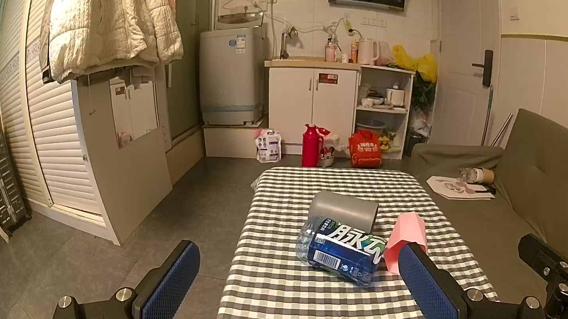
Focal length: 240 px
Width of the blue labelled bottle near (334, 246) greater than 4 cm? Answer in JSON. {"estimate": true}
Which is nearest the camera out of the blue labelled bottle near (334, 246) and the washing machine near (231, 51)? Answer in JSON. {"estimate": "blue labelled bottle"}
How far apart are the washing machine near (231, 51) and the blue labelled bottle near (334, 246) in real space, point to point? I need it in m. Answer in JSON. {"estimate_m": 1.767}
